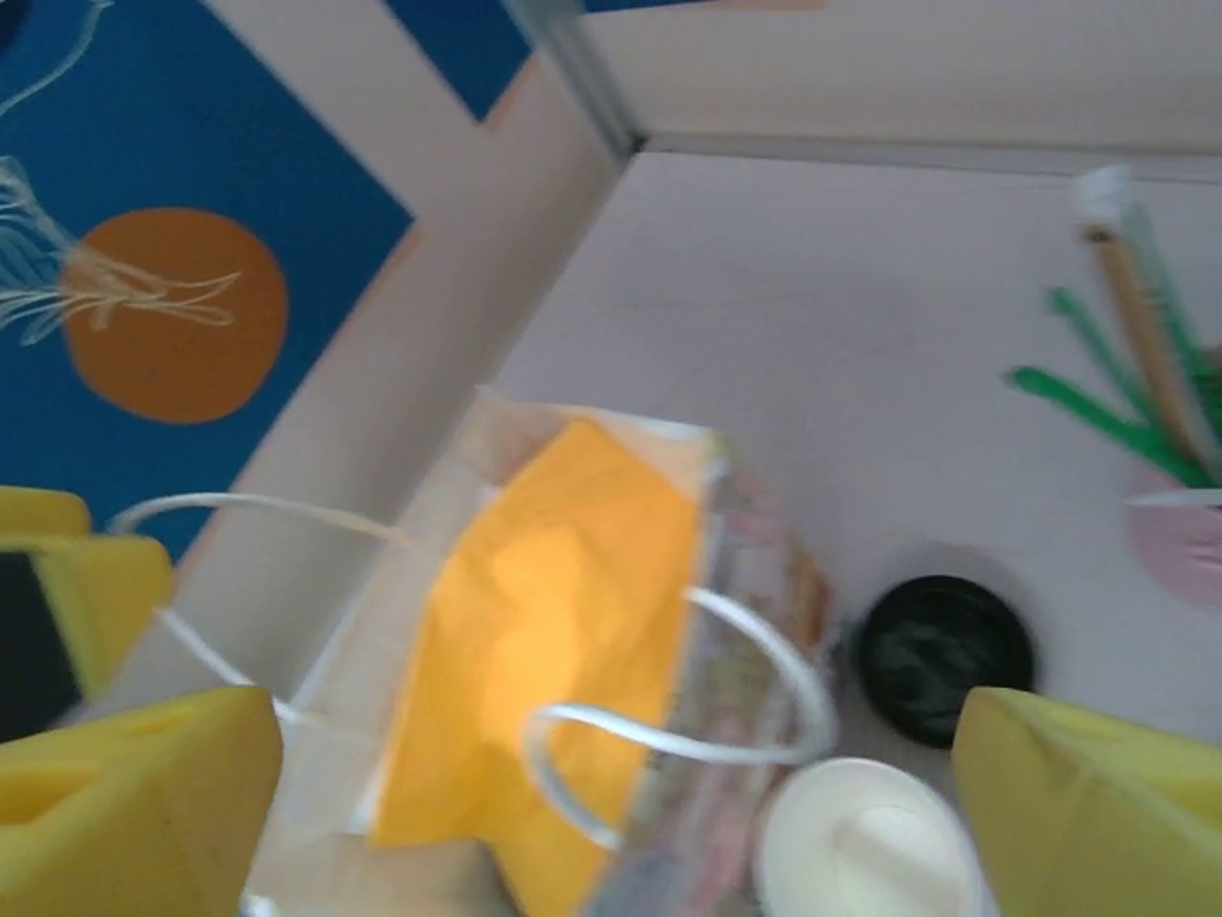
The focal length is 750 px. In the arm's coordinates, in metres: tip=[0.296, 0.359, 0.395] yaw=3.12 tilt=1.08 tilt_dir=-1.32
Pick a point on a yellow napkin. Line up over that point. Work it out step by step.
Yellow napkin: at (558, 602)
Where the gripper would land: (936, 864)
Gap right in the picture ≈ -0.124 m
Gap up in the picture ≈ 0.100 m
Picture right, in the arm's axes = (cos(yaw), sin(yaw)) = (cos(3.12), sin(3.12)) = (-1.000, 0.022)
Picture up, in the arm's axes = (-sin(yaw), cos(yaw)) = (-0.022, -1.000)
Move = gap right × picture right + gap up × picture up = -0.124 × (-1.000, 0.022) + 0.100 × (-0.022, -1.000) = (0.122, -0.103) m
New position = tip + move = (0.296, 0.359) + (0.122, -0.103) = (0.418, 0.256) m
Distance to move = √(0.122² + (-0.103)²) = 0.160 m
Lined up before moving (within 0.02 m)? 0.160 ≥ 0.02, so no
